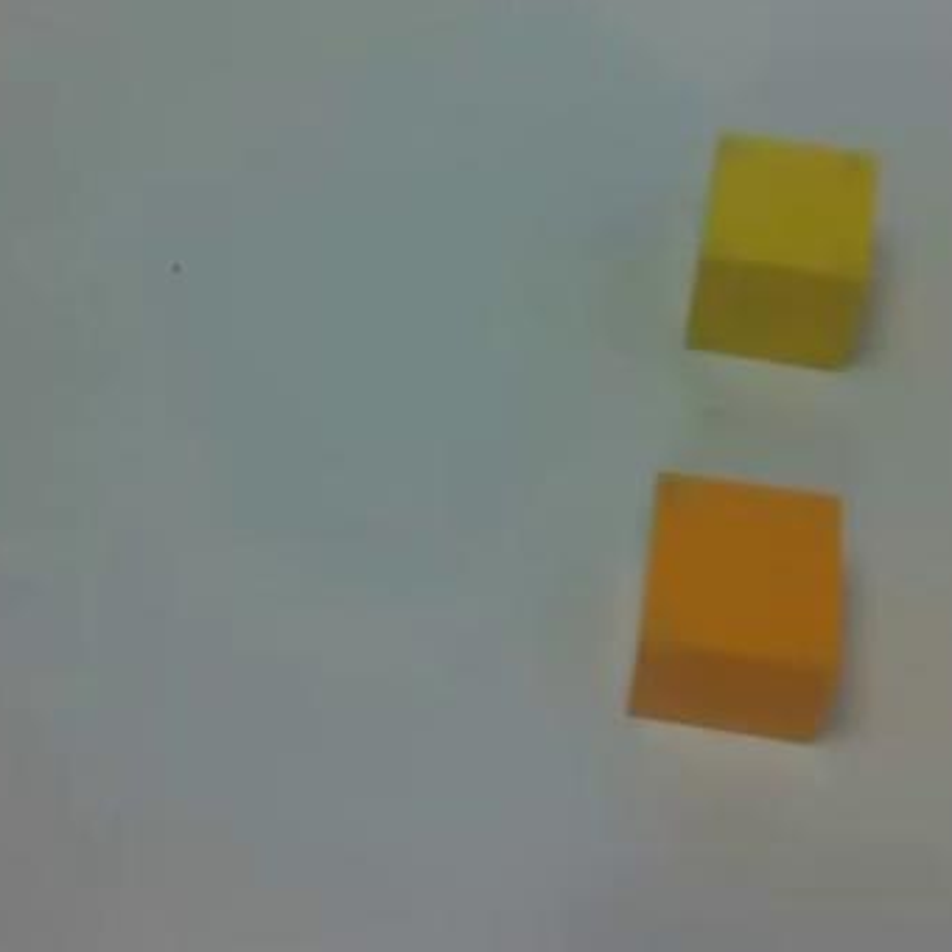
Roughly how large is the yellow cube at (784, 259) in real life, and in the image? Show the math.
Physical size ≈ 5.4 cm
Opposite edges: (769, 360), (802, 147)
Size in the image = sqrt((802 - 769)^2 + (360 - 147)^2) = 216 px
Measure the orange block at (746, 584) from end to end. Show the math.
Physical size ≈ 5.2 cm
Opposite edges: (729, 729), (759, 487)
Size in the image = sqrt((759 - 729)^2 + (729 - 487)^2) = 244 px
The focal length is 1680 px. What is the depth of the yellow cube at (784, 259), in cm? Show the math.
Distance = focal length * physical size / size in the image = 1680 * 5.4 / 216 = 42.0 cm
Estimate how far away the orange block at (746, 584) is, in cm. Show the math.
Distance = focal length * physical size / size in the image = 1680 * 5.2 / 244 = 35.8 cm
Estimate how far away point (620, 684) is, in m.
0.378
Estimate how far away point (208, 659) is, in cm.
38.6
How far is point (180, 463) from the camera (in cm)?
42.0
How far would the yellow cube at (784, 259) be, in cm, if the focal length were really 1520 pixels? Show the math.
Distance = focal length * physical size / size in the image = 1520 * 5.4 / 216 = 38.0 cm
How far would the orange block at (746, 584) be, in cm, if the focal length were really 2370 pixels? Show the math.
Distance = focal length * physical size / size in the image = 2370 * 5.2 / 244 = 50.5 cm
